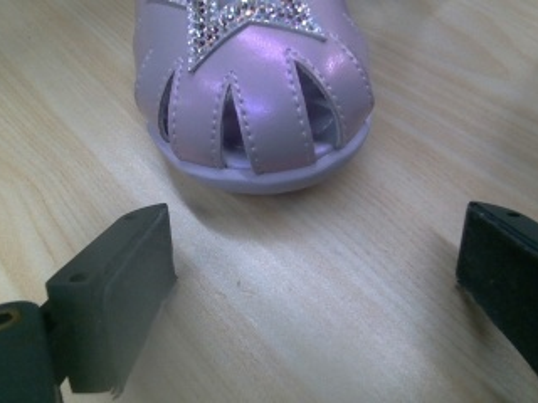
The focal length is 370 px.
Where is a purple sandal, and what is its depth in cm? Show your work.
Pixel: (256, 96)
Endpoints: (137, 97), (372, 97)
Span in the image = 372 − 137 = 235 px
Physical span ≈ 5.8 cm
Depth = focal length × physical span / span in the image = 370 × 5.8 / 235 = 9.1 cm
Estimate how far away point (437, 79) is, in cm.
13.9
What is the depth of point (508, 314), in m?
0.07
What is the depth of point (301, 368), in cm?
9.2
